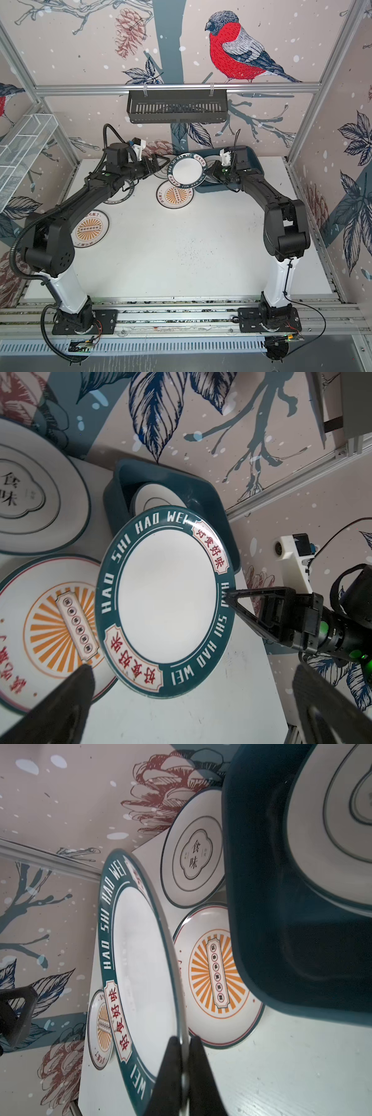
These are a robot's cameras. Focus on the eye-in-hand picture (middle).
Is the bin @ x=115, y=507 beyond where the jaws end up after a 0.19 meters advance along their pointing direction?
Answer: Yes.
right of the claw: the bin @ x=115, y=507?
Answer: No.
